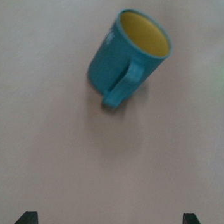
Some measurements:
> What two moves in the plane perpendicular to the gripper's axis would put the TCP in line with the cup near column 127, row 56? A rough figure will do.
0 inches right and 5 inches up should do it.
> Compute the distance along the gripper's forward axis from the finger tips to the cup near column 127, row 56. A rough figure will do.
That'd be 5 inches.
